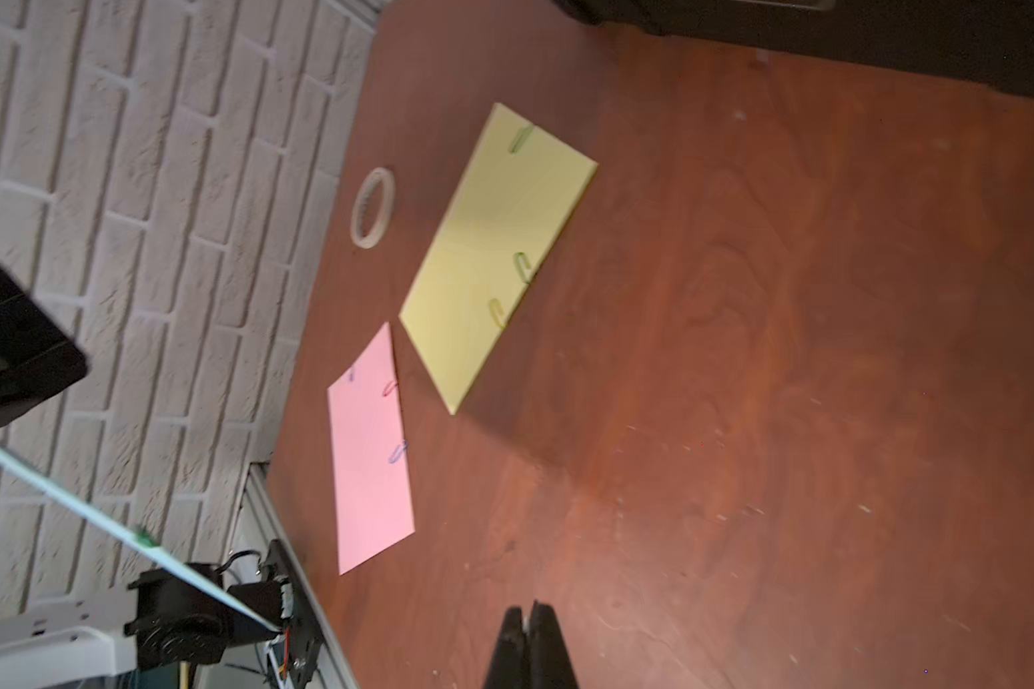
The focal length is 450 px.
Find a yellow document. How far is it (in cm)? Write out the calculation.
Pixel: (525, 178)
Endpoints: (419, 354), (547, 132)
Size in pixels = sqrt((547 - 419)^2 + (354 - 132)^2) = 256 px
Actual size: about 21.2 cm
Distance = focal length * actual size / size in pixels = 450 * 21.2 / 256 = 37.3 cm
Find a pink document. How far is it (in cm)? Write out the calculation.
Pixel: (369, 447)
Endpoints: (364, 351), (376, 553)
Size in pixels = sqrt((376 - 364)^2 + (553 - 351)^2) = 202 px
Actual size: about 21.0 cm
Distance = focal length * actual size / size in pixels = 450 * 21.0 / 202 = 46.8 cm
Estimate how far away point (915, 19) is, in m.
0.152
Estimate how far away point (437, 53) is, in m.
0.506
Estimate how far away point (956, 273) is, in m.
0.163
